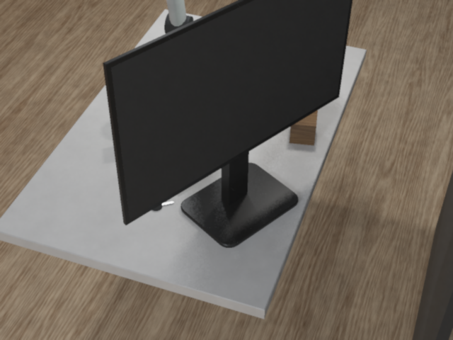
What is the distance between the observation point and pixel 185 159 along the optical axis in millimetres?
1403

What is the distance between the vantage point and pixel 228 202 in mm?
1609

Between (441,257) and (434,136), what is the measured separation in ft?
3.64

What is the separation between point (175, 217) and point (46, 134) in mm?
1284

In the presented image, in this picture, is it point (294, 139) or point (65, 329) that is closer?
point (294, 139)

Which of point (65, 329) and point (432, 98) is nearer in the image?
point (65, 329)

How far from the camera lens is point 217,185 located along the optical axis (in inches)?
65.33

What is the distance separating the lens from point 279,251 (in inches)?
60.46

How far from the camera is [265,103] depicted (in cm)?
148.3

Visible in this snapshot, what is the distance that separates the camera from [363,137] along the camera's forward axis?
2.74m

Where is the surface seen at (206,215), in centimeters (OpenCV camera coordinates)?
(-4.3, 9.7, 159.4)

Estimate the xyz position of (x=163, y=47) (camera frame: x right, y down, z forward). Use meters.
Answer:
(-0.101, -0.197, 1.203)

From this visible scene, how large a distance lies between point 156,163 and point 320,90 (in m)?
0.44

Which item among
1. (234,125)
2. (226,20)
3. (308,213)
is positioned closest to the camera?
(226,20)

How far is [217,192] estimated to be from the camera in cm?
164.5

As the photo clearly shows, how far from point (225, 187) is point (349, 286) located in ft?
2.68

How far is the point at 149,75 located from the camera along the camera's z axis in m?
1.22

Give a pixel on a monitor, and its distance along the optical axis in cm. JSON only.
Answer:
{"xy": [221, 108], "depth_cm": 139.6}
